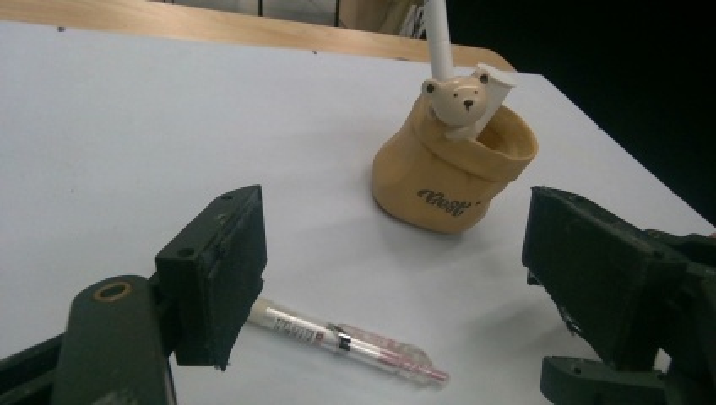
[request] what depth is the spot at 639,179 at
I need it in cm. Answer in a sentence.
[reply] Along the camera's viewing axis, the spot at 639,179 is 44.3 centimeters out.
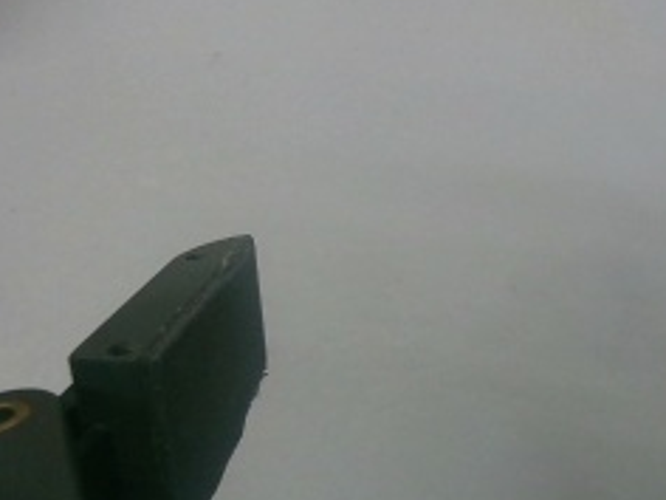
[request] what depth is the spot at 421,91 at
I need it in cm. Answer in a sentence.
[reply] Along the camera's viewing axis, the spot at 421,91 is 19.7 centimeters out.
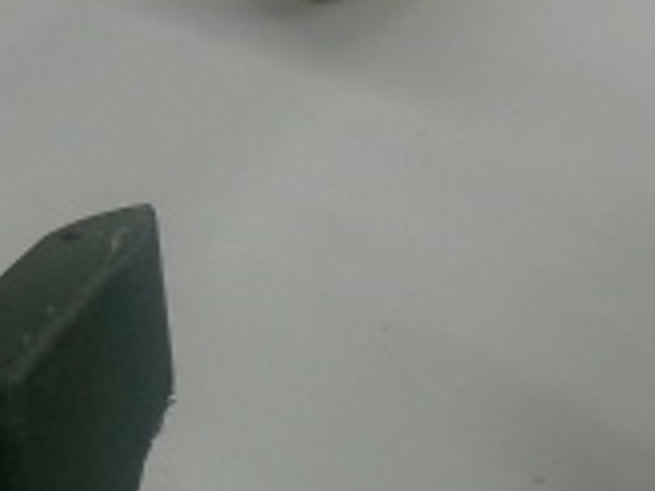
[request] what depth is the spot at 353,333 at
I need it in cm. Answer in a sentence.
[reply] Along the camera's viewing axis, the spot at 353,333 is 15.8 centimeters out.
